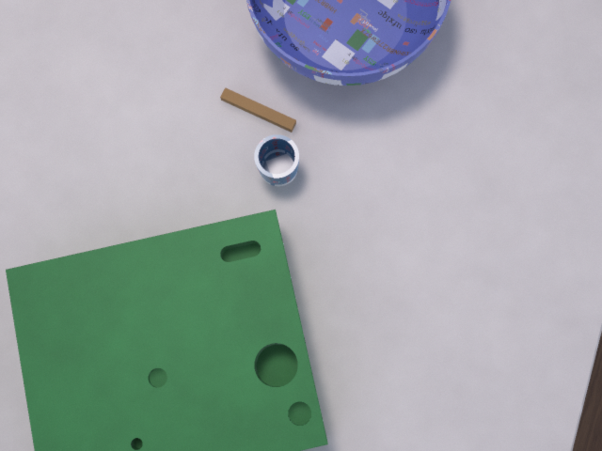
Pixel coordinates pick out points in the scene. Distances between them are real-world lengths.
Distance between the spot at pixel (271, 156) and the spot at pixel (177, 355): 19 centimetres
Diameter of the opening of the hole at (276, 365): 3 centimetres
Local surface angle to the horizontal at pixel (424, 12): 54°
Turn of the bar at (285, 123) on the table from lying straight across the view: 26°
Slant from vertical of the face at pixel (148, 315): 90°
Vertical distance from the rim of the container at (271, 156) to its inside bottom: 3 centimetres
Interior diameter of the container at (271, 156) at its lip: 3 centimetres
